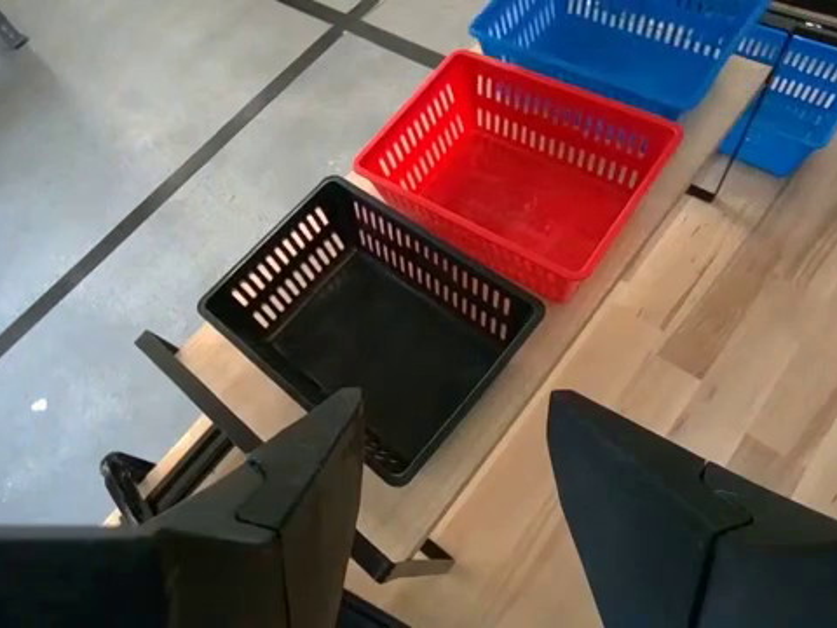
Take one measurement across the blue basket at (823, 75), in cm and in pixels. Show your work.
Actual span ≈ 12.7 cm
Opposite edges: (773, 174), (813, 40)
Apparent span = √((813 - 773)² + (174 - 40)²) = 140 px
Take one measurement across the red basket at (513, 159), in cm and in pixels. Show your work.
Actual span ≈ 14.9 cm
Opposite edges: (417, 93), (623, 221)
Apparent span = √((623 - 417)² + (221 - 93)²) = 243 px
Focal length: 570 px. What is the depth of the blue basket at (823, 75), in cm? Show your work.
Depth = focal length × actual span / apparent span = 570 × 12.7 / 140 = 51.7 cm
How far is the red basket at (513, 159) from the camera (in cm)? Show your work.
Depth = focal length × actual span / apparent span = 570 × 14.9 / 243 = 35.0 cm
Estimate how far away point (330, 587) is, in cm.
7.8
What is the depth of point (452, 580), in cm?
41.1
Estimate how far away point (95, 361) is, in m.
1.626
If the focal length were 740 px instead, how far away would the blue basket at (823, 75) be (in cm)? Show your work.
Depth = focal length × actual span / apparent span = 740 × 12.7 / 140 = 67.1 cm
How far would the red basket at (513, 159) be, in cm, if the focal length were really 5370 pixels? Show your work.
Depth = focal length × actual span / apparent span = 5370 × 14.9 / 243 = 329.3 cm
